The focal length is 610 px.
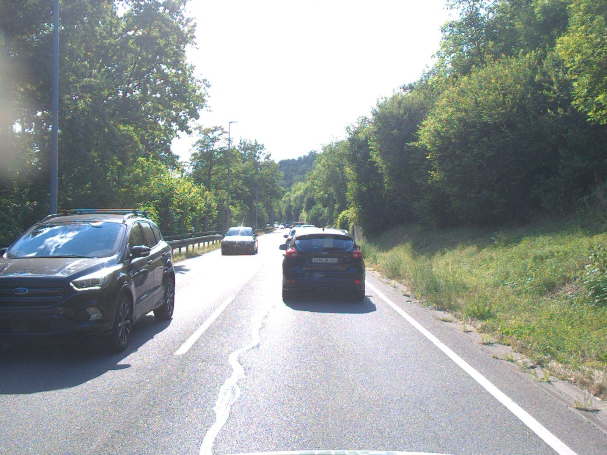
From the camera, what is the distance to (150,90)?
3067 cm

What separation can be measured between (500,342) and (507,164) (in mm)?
13361

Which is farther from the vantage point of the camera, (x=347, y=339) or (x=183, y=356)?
(x=347, y=339)

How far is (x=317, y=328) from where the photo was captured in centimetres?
915

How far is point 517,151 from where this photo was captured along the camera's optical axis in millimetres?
19375

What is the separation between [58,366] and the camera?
6825 mm

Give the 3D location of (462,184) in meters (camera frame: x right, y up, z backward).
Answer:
(5.95, 1.52, -22.80)

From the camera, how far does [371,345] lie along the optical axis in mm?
7863

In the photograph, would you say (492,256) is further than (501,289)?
Yes

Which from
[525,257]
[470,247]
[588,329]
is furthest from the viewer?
[470,247]

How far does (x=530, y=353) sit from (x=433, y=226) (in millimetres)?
21704

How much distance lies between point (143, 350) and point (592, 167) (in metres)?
14.4

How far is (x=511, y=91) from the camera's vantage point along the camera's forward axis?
2034cm

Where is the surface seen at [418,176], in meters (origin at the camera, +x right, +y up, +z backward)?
(5.11, 2.17, -27.08)

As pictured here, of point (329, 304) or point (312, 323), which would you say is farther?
point (329, 304)

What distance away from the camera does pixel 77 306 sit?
9378mm

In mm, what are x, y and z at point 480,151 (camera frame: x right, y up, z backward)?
(6019, 2452, -20749)

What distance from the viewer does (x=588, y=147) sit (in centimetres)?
1676

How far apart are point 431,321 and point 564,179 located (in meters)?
9.86

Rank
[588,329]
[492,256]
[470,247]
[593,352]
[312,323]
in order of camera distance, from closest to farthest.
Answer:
[593,352], [588,329], [312,323], [492,256], [470,247]

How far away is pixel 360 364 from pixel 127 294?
390 centimetres

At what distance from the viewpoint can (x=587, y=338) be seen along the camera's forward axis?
7.67 m

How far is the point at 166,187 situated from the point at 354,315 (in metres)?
33.6
